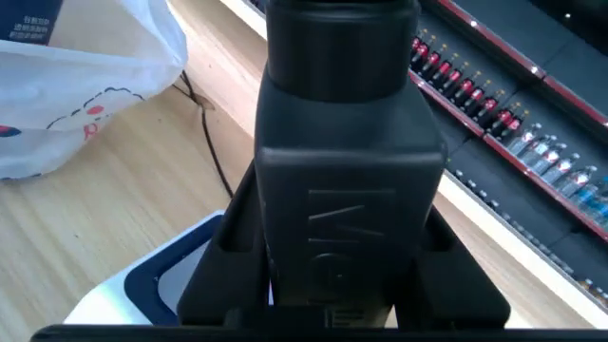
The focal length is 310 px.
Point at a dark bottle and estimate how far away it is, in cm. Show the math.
Pixel: (435, 81)
Edges: (432, 84), (458, 54)
Apparent span = sqrt((458 - 432)**2 + (84 - 54)**2) = 40 px
Actual span ~ 21.2 cm
Distance from the camera = focal length * actual span / apparent span = 310 * 21.2 / 40 = 164.3 cm
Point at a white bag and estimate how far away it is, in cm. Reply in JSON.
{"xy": [115, 58], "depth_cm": 22.9}
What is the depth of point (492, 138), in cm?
159.1
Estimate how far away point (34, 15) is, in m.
0.200
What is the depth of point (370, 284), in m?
0.079
